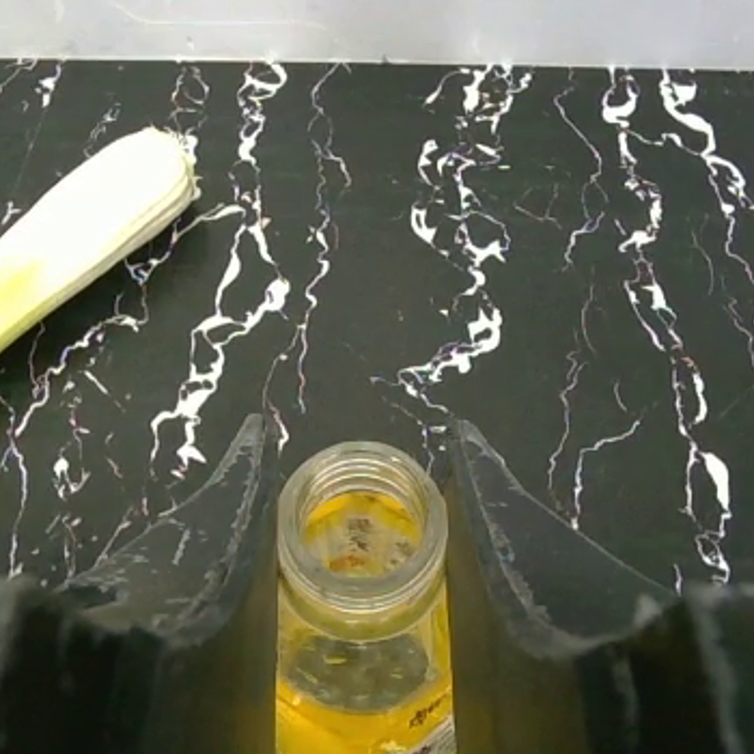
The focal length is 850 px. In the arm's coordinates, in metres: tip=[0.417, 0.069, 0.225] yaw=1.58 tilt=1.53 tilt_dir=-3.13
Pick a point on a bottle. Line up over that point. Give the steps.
Bottle: at (362, 696)
Spot straight below the gripper: (373, 448)
Error right in the image ≈ -0.003 m
Error up in the image ≈ -0.034 m
Image right, in the arm's axes = (cos(yaw), sin(yaw)) = (cos(1.58), sin(1.58)) = (-0.009, 1.000)
Image up, in the arm's axes = (-sin(yaw), cos(yaw)) = (-1.000, -0.009)
Move = error right × image right + error up × image up = -0.003 × (-0.009, 1.000) + (-0.034) × (-1.000, -0.009) = (0.034, -0.003) m
Goal = tip + move = (0.417, 0.069) + (0.034, -0.003) = (0.451, 0.066) m
Distance to move = √(0.034² + (-0.003)²) = 0.034 m
Lined up already (within 0.02 m)? 0.034 ≥ 0.02, so no
